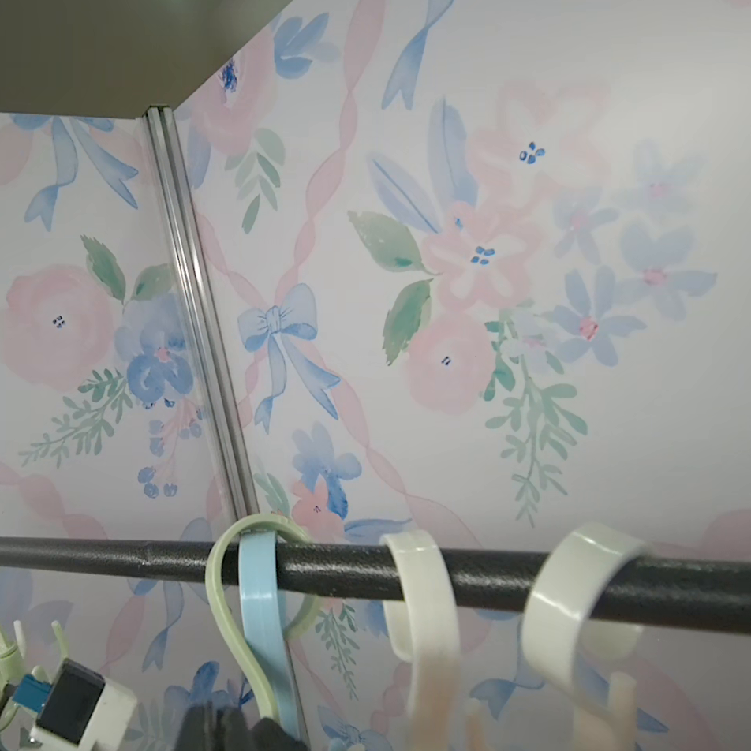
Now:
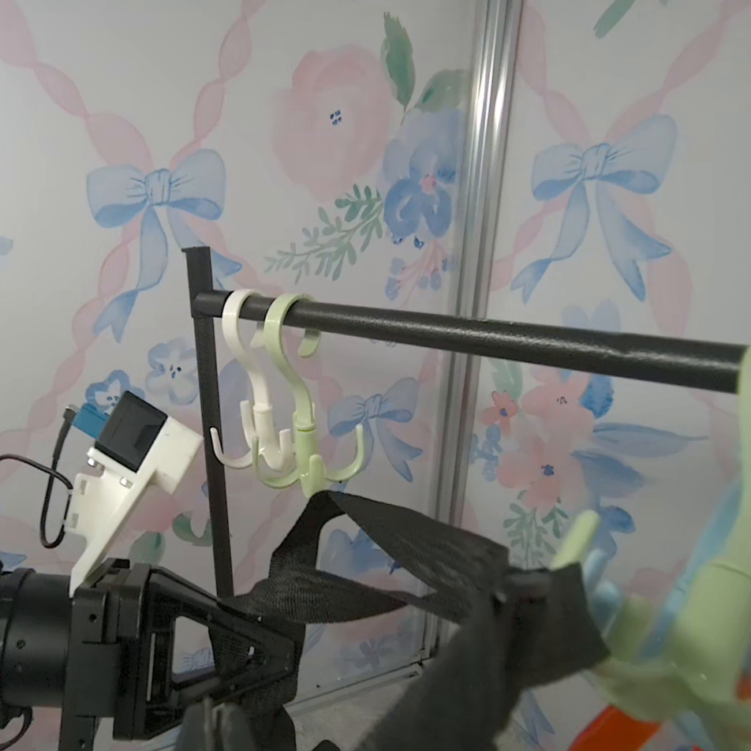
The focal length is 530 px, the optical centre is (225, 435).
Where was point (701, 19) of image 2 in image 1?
[299, 219]
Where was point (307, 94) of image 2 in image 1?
[24, 309]
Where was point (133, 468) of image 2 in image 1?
moved
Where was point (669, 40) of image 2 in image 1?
[287, 233]
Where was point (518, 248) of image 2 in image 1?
[249, 390]
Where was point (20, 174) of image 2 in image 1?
out of view
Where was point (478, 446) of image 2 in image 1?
hidden
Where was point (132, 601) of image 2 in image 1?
moved
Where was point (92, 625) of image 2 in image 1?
moved
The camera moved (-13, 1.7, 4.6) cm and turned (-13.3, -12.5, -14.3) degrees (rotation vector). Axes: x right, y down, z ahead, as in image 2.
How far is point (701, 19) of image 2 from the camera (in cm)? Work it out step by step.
In image 1: (299, 219)
Lens distortion: small, but non-square pixels can throw off triangulation
Estimated depth ≈ 44.0 cm
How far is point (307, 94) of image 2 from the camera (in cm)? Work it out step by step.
In image 1: (24, 309)
Lens distortion: small, but non-square pixels can throw off triangulation
Estimated depth ≈ 55.6 cm
